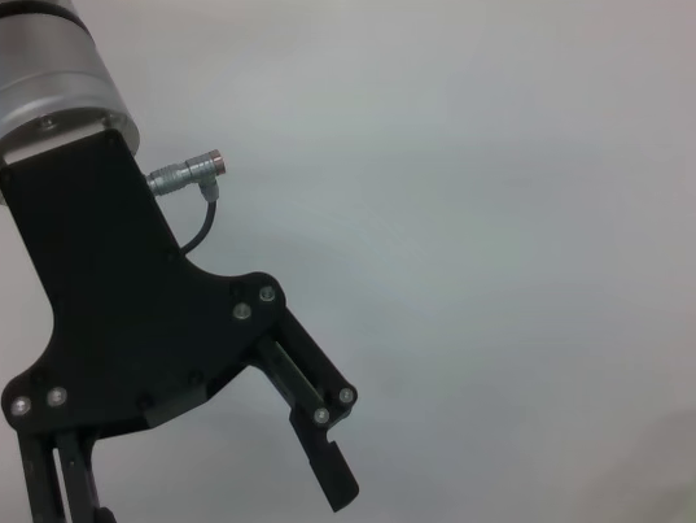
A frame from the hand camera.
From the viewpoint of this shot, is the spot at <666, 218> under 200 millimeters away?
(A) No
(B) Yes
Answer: (A)
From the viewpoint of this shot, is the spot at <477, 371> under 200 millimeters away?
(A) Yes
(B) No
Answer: (B)
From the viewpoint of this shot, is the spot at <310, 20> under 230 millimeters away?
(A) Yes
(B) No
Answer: (B)
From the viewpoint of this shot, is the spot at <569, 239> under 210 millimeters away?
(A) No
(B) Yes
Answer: (A)
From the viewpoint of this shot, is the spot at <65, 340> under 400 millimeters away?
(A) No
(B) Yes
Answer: (B)
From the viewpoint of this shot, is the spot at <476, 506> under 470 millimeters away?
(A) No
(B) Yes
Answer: (B)
